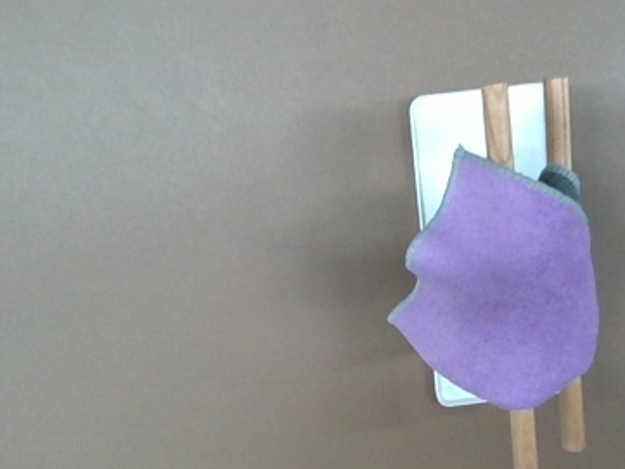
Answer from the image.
Does the spot at [483, 260] fall at a range of less than 0.8 m from the camera? (yes/no)
yes
closer one? the spot at [554, 113] / the spot at [476, 450]
the spot at [554, 113]
Find the distance between the spot at [26, 120] and the camera.
0.506 m
Not the pixel distance, the real one: how far is the spot at [288, 239] from the spot at [26, 120]?
0.205 m
I want to know how far the spot at [151, 450] is from the camera.
0.545 m
